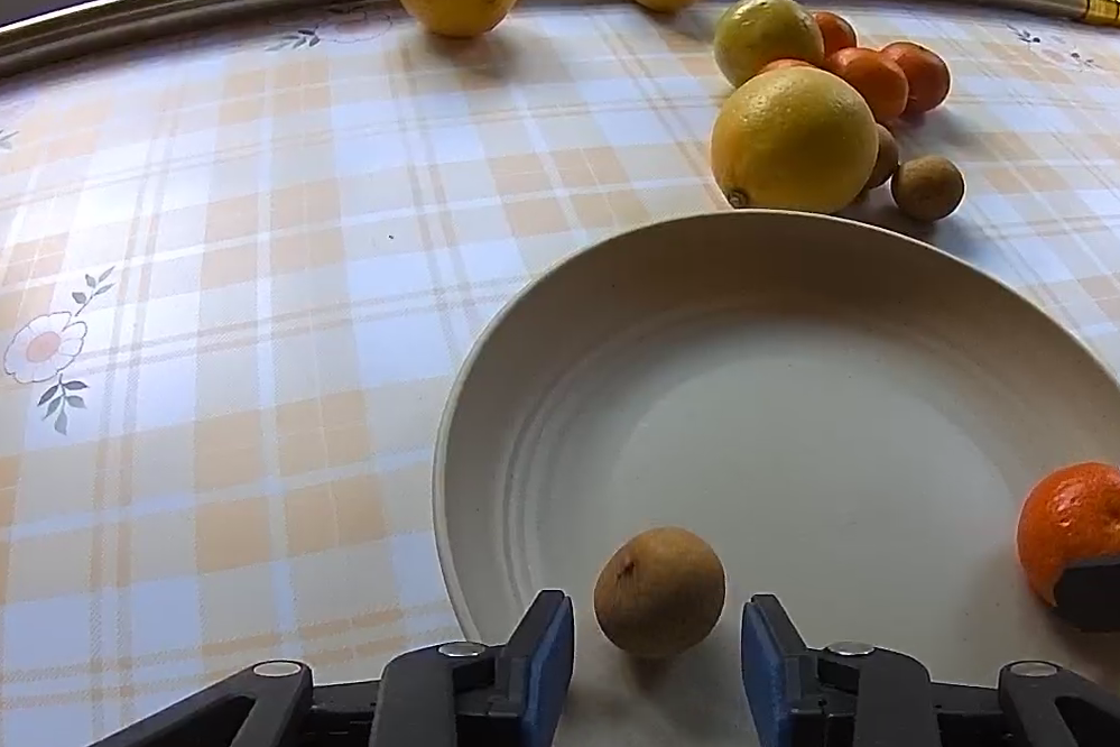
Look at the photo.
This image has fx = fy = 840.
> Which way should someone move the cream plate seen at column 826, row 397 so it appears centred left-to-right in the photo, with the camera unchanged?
left
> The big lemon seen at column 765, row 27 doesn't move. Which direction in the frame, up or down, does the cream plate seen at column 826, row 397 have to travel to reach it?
up
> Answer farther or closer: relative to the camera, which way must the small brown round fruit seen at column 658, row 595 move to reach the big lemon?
farther
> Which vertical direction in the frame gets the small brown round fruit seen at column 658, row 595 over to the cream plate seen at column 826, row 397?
up
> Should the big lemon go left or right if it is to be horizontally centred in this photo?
left
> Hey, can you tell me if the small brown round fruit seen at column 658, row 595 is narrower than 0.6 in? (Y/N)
N
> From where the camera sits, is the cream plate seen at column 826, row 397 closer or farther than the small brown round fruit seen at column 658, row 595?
farther
